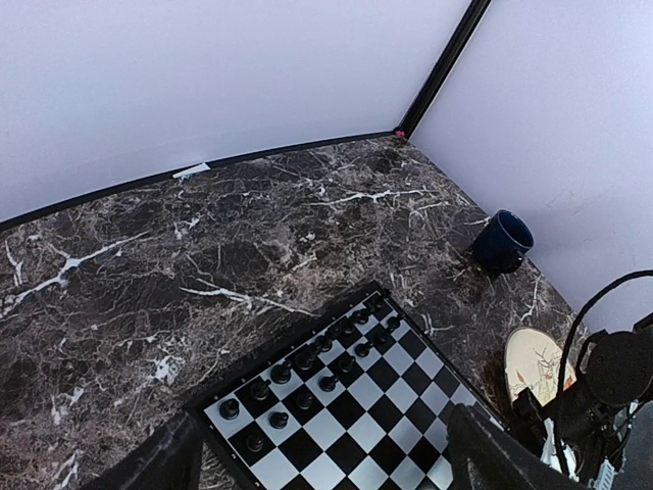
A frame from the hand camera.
- gripper to the black chessmen near 306,362: go left or go right? Tell me briefly.
- Confirmed: left.
- how far forward along the gripper's pointing direction is the black chessmen near 306,362 relative to the finger tips
Answer in a sentence.
- It's 19.1 centimetres.
